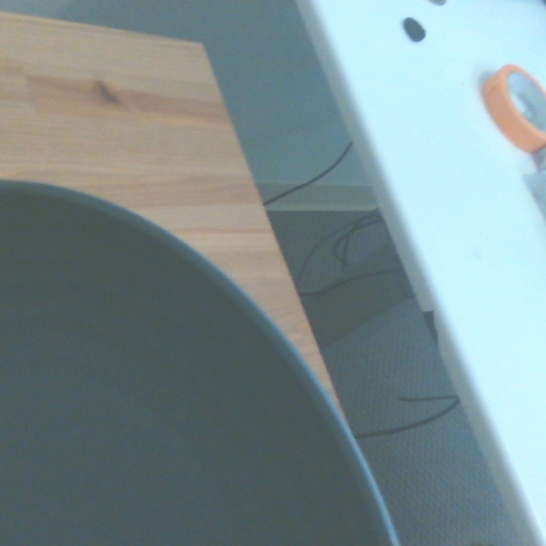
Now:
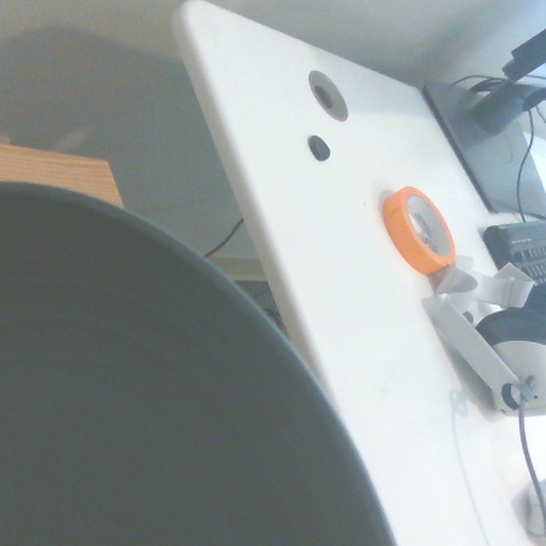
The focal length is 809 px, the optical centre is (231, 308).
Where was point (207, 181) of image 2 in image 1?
[317, 95]
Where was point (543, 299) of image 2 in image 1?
out of view
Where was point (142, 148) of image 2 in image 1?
[251, 62]
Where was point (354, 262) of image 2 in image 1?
[450, 137]
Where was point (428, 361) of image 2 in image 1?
[528, 232]
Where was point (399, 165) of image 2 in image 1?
[502, 48]
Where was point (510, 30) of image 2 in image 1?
out of view
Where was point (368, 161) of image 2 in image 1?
[467, 44]
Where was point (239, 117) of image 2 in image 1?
[330, 1]
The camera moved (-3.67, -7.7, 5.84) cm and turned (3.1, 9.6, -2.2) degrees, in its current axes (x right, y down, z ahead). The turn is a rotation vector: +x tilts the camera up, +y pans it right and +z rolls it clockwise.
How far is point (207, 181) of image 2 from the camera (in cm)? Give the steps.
In image 1: (317, 95)
Lens distortion: small
Corrected for the turn = (317, 95) rotated by (-3.1, -9.6, 2.2) degrees = (188, 143)
Shift in y = 143 - 181 = -38 px
Pixels from centre = 143 - 308 = -165 px
Depth = (focal length × move down - pixels from centre × move ahead) / shift = (809 × (-7.7) - (-165) × 5.84) / (-38) = (-6229.3 - (-963.6)) / (-38) = -5265.7 / (-38) = 138.6 cm
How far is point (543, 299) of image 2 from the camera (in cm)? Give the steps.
In image 1: out of view, so can't triangulate
Estimated depth ≈ 92.7 cm
